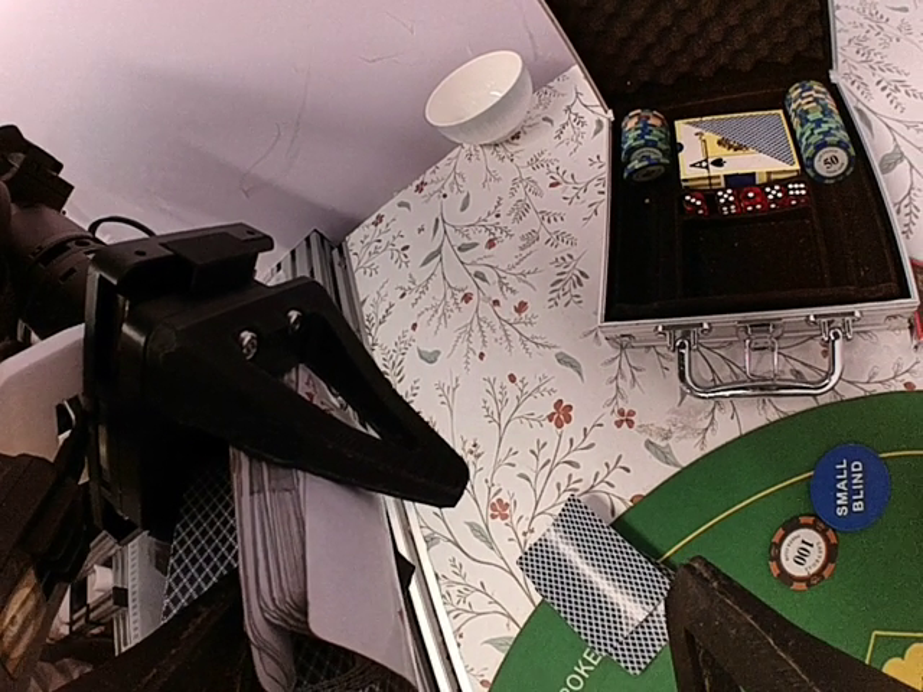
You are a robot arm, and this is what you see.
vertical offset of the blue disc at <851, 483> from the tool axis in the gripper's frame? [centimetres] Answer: The up/down offset of the blue disc at <851, 483> from the tool axis, in gripper coordinates, is 6.7 cm down.
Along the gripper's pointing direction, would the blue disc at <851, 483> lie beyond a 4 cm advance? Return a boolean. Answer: True
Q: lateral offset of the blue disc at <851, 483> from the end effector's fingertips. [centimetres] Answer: I need to move sideways to line up with the blue disc at <851, 483>, and the move is 20.8 cm right.
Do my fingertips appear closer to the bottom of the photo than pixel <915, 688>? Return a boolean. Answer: False.
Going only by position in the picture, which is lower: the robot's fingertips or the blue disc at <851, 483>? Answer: The robot's fingertips are lower in the picture.
